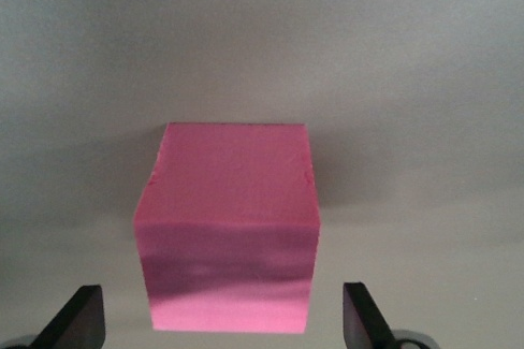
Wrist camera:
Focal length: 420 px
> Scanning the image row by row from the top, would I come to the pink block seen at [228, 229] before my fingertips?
Yes.
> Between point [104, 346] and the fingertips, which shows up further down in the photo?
Point [104, 346].
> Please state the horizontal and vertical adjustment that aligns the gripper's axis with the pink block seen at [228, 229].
Right: 0.3 cm, up: 3.5 cm.
